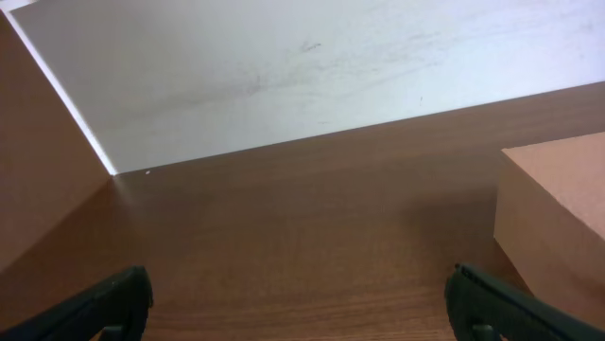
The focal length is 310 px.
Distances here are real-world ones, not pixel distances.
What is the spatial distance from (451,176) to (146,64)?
0.571 meters

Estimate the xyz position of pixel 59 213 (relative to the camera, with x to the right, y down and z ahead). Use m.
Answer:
(-0.467, 0.080, 0.580)

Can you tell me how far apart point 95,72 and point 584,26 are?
2.889 feet

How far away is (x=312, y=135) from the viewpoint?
633 millimetres

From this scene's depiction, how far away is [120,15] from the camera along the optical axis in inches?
21.53

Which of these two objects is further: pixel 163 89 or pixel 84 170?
pixel 84 170

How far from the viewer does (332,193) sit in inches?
17.27

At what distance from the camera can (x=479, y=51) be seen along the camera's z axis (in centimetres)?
53.1

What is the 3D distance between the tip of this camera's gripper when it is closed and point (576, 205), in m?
0.192

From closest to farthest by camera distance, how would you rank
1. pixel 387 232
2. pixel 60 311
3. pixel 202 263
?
pixel 60 311
pixel 387 232
pixel 202 263

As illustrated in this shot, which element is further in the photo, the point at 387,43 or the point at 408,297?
the point at 387,43

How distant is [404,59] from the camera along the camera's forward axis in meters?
0.547

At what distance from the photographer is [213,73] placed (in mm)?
586

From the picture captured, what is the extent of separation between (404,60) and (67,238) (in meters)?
0.658

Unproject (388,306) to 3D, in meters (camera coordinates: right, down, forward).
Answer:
(0.074, 0.119, 0.269)

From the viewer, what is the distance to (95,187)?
2.195 ft

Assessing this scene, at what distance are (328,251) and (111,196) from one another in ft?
1.638

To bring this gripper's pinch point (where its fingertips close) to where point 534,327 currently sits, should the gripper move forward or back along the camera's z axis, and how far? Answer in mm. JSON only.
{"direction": "back", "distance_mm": 35}

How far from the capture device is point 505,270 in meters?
0.271

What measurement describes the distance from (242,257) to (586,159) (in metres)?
0.334

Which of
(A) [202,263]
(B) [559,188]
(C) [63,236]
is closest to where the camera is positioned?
(B) [559,188]

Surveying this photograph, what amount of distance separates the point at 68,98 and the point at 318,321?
2.239ft

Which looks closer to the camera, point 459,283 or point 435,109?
point 459,283

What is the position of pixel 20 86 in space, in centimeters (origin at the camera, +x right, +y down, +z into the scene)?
(-52.0, -15.5, 55.8)

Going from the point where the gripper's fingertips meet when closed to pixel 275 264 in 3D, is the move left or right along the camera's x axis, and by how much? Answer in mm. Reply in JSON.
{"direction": "left", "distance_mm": 31}

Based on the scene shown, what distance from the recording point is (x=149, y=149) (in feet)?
2.227

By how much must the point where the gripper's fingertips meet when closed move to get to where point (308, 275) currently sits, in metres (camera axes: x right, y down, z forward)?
(0.006, 0.075, 0.226)
